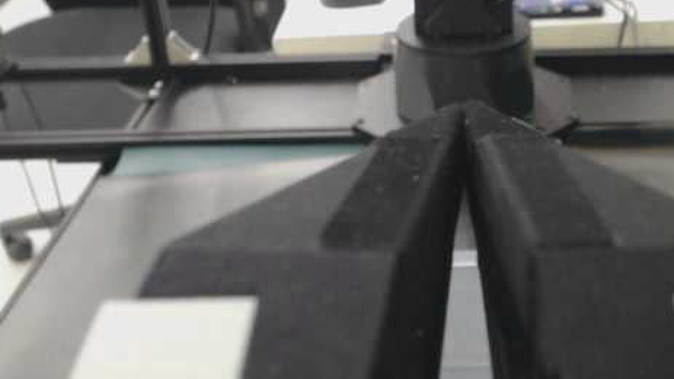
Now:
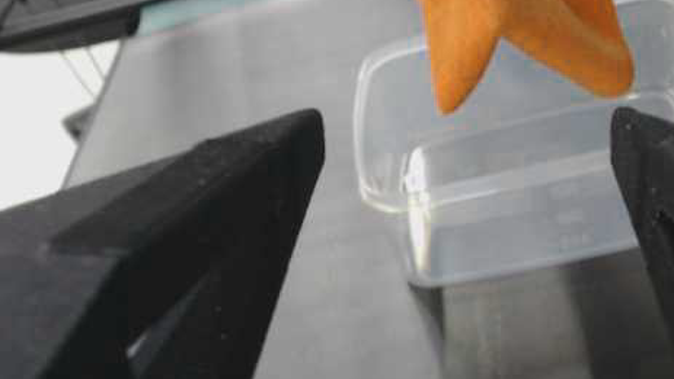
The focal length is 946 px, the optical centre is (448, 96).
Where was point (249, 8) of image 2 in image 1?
[234, 172]
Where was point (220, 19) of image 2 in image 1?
[202, 178]
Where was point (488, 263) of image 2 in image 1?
out of view
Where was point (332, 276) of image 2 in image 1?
out of view
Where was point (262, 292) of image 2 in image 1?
on the gripper
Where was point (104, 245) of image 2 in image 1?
on the gripper
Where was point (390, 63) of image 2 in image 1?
hidden
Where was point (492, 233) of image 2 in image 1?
out of view
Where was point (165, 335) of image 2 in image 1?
on the gripper
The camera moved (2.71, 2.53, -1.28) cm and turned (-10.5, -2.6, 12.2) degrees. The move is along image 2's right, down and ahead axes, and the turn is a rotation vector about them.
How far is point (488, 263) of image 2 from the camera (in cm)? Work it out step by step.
In image 1: out of view, so can't triangulate
Depth ≈ 47.9 cm
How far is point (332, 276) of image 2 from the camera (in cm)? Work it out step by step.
In image 1: out of view, so can't triangulate
Depth ≈ 52.4 cm
